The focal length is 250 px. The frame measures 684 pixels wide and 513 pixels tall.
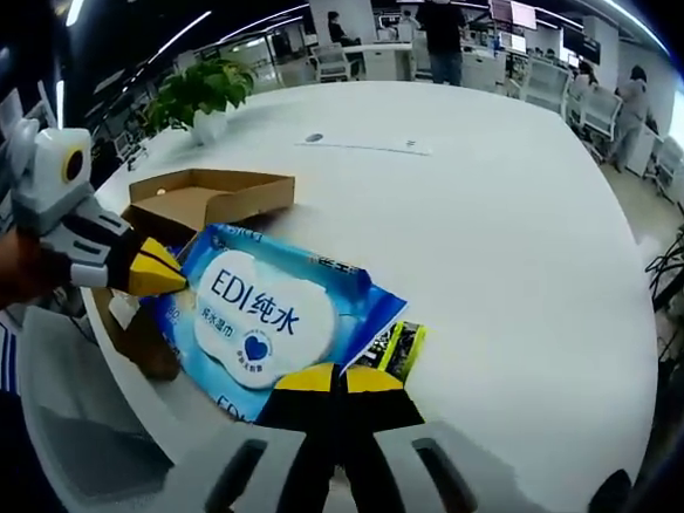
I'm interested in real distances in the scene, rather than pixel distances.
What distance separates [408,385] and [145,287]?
0.221m

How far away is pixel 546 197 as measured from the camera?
0.285 m

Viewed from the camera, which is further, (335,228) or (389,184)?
(389,184)

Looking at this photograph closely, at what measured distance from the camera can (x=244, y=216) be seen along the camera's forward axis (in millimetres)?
265

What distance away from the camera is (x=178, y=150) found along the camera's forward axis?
755 mm

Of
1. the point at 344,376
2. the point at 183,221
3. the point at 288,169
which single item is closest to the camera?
the point at 344,376

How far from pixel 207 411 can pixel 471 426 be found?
246mm

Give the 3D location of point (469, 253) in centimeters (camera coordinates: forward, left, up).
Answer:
(25.3, -14.3, 0.3)

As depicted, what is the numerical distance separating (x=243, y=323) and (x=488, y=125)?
0.625m

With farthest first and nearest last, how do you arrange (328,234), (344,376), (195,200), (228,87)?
1. (228,87)
2. (195,200)
3. (328,234)
4. (344,376)

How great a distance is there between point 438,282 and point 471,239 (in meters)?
0.076

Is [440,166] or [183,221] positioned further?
[440,166]

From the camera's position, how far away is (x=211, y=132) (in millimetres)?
663

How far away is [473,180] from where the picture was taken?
33.0 centimetres

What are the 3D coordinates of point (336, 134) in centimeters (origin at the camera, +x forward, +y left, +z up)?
(49.8, 1.1, 27.1)

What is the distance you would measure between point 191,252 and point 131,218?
1.077 feet

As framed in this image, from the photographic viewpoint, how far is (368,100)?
0.643 m

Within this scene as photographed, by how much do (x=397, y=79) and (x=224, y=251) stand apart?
319.8 cm

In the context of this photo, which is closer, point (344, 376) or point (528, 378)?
point (344, 376)

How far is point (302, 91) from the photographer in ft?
2.852

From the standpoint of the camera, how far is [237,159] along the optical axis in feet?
1.714

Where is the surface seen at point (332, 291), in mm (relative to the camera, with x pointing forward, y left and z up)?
(134, 5, -19)

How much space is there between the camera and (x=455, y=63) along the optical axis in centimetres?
174.4
